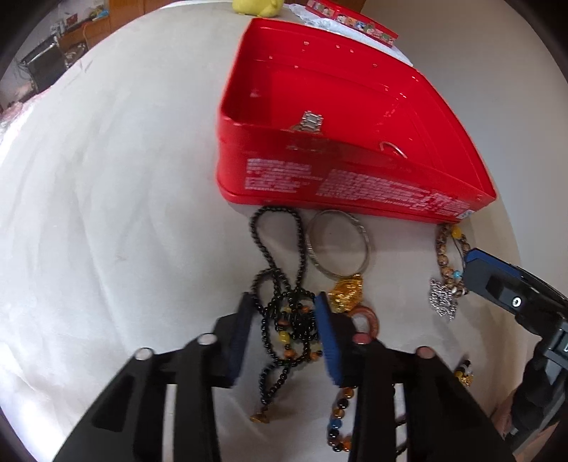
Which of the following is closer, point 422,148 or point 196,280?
point 196,280

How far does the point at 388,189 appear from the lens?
127 millimetres

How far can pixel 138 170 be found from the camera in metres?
0.129

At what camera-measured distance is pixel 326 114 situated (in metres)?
0.195

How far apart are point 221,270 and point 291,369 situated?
0.072 metres

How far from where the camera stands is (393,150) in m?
0.202

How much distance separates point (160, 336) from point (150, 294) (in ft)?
0.082

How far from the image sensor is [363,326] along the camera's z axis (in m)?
0.131

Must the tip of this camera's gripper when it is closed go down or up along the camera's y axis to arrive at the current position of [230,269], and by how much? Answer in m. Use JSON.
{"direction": "up", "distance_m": 0.018}

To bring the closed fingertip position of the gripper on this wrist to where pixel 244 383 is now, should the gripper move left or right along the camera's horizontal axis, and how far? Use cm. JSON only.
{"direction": "left", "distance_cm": 2.2}

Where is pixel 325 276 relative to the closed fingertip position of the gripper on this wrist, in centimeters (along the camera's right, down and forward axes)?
(2.7, -1.2, 0.7)

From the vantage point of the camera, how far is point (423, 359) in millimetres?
60

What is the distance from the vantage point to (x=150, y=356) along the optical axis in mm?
61

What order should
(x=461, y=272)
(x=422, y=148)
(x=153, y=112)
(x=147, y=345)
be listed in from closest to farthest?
1. (x=147, y=345)
2. (x=153, y=112)
3. (x=461, y=272)
4. (x=422, y=148)

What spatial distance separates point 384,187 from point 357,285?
0.214 feet

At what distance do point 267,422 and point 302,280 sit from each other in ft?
0.303

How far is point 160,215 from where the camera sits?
12.3cm

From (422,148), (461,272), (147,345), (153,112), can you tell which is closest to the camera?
(147,345)

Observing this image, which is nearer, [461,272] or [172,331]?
[172,331]

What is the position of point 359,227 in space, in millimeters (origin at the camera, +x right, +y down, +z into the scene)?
(57, -11, 156)

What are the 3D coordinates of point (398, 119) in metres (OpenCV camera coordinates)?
(0.156, -0.166, 0.234)

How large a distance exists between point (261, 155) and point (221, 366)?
0.090m

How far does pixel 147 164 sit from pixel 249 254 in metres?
0.104

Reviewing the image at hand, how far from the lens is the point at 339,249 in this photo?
147mm

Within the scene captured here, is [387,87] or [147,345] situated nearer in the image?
[147,345]

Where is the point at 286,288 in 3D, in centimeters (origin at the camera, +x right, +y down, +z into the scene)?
(0.1, 2.8, 12.7)

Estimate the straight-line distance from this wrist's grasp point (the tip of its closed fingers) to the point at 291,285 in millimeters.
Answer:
9
